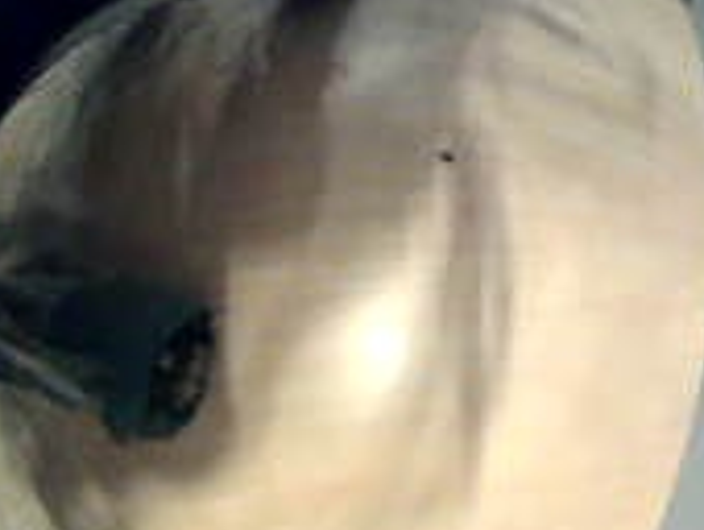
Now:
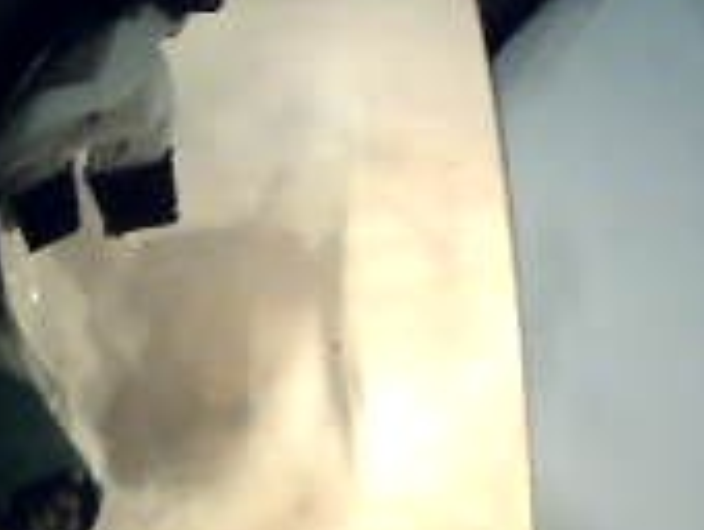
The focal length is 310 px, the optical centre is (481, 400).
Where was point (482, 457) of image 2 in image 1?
[655, 410]
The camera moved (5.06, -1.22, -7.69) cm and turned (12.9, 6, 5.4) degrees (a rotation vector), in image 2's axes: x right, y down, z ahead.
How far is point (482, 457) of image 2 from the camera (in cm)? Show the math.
Match in image 1: (655, 410)
Lens distortion: too large to triangulate
Estimated depth ≈ 17.9 cm
